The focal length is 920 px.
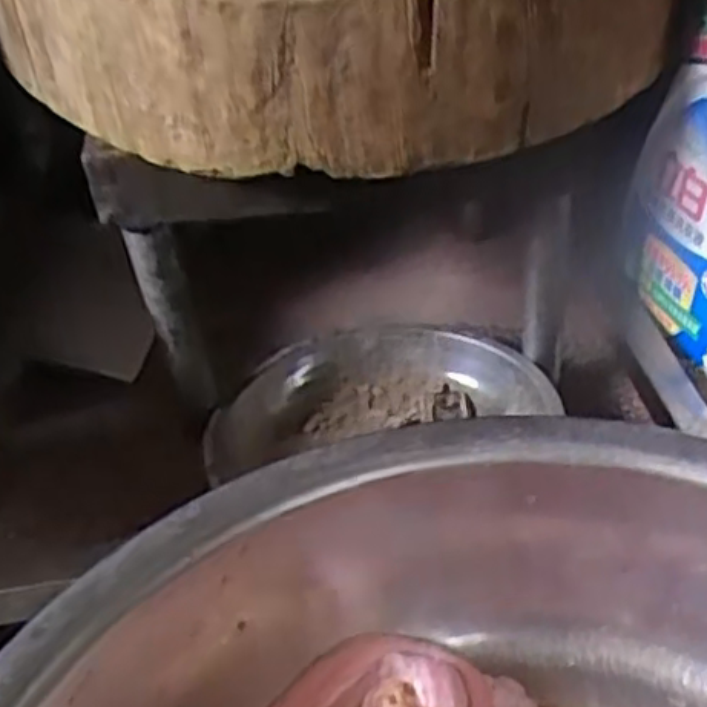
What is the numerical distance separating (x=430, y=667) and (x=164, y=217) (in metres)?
0.267

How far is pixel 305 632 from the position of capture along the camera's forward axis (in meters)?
0.491

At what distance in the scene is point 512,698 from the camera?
432 mm

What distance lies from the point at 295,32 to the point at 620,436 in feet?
0.728

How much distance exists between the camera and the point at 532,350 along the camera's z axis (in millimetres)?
598

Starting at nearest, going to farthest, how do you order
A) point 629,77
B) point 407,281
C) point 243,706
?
point 243,706, point 629,77, point 407,281

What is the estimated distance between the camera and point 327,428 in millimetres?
624

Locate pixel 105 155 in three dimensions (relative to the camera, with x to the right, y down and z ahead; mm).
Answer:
(-115, -91, 492)

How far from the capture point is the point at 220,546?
40.3 cm

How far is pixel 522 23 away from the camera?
0.434 m

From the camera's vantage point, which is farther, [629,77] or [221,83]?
[629,77]

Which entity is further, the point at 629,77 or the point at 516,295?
the point at 516,295

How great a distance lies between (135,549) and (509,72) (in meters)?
0.270

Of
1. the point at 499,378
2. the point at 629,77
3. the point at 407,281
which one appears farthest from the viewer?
the point at 407,281

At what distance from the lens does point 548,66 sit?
459mm

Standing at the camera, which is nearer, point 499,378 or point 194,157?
point 194,157

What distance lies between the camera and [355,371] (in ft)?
2.119

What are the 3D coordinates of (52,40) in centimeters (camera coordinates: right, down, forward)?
(-13.8, -14.4, 50.1)

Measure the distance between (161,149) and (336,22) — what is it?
0.110m

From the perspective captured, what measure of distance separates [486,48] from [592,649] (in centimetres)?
28.9

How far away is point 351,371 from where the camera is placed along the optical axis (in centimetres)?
64.6

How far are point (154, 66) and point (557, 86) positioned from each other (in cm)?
18.6

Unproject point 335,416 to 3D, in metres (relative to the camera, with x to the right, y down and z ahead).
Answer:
(-0.011, 0.044, 0.636)
